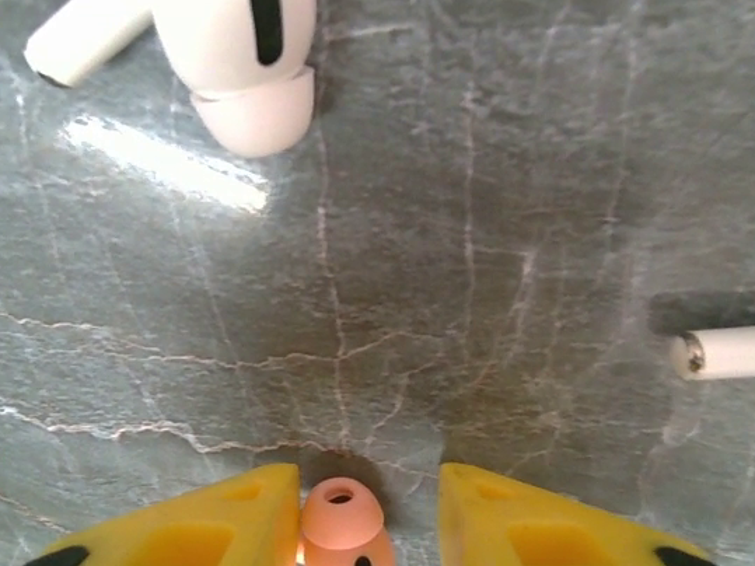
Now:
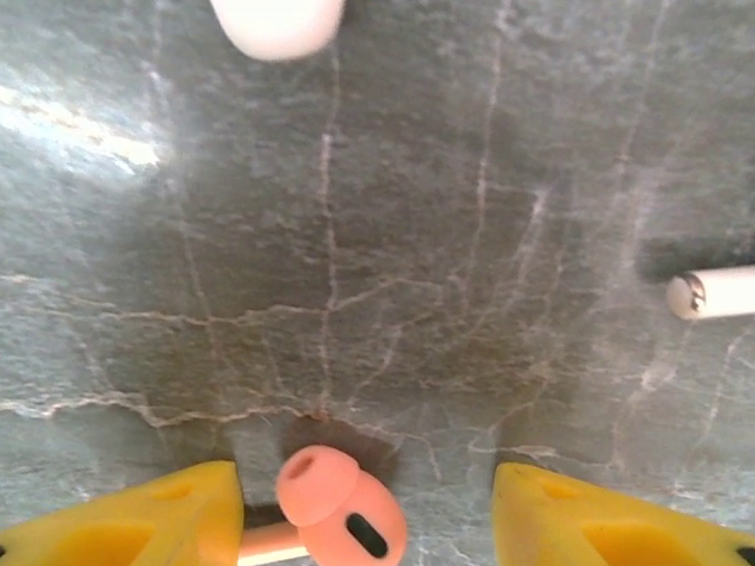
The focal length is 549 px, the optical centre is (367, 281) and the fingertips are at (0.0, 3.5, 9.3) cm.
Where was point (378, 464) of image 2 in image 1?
[399, 498]
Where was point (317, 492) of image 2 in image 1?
[337, 522]
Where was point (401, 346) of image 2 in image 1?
[409, 392]
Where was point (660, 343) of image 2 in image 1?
[677, 399]
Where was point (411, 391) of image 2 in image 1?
[423, 433]
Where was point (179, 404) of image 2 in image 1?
[219, 434]
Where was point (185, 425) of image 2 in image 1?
[226, 452]
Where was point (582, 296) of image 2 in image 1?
[584, 350]
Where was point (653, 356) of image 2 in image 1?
[671, 411]
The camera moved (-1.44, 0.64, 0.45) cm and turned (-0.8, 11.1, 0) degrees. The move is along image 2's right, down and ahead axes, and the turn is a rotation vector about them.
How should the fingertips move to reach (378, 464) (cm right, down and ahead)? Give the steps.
Same point in image 1: (399, 498)
Lens distortion: small
Without the rotation = (399, 498) rotated by (0.8, -11.1, 0) degrees = (292, 491)
Parallax in x = 292 - 378 = -86 px
Pixels from centre = 292 - 367 = -75 px
Depth = (focal length × move right - pixels from centre × move ahead) / parallax = (549 × (-1.44) - (-75) × 0.45) / (-86) = (-790.56 - (-33.75)) / (-86) = -756.81 / (-86) = 8.8 cm
Right of the camera = (x - centre x) × depth / focal length = (378 - 367) × 8.8 / 549 = 0.2 cm
Down from the camera = (y - centre y) × depth / focal length = (464 - 281) × 8.8 / 549 = 2.9 cm
From the fingertips = (right, down, depth) - fingertips = (0.2, 2.9, 8.8) - (0.0, 3.5, 9.3) = (0.2, -0.6, -0.5) cm
Between the fingers? yes
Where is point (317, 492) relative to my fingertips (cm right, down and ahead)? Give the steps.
Same point in image 1: (337, 522)
Lens distortion: small
Without the rotation = (337, 522) rotated by (0.8, -11.1, 0) degrees = (228, 520)
Parallax in x = 228 - 317 = -89 px
Pixels from centre = 228 - 367 = -139 px
Depth = (focal length × move right - pixels from centre × move ahead) / parallax = (549 × (-1.44) - (-139) × 0.45) / (-89) = (-790.56 - (-62.55)) / (-89) = -728.01 / (-89) = 8.2 cm
Right of the camera = (x - centre x) × depth / focal length = (317 - 367) × 8.2 / 549 = -0.7 cm
Down from the camera = (y - centre y) × depth / focal length = (492 - 281) × 8.2 / 549 = 3.2 cm
From the fingertips = (right, down, depth) - fingertips = (-0.7, 3.2, 8.2) - (0.0, 3.5, 9.3) = (-0.7, -0.3, -1.1) cm
Between the fingers? yes
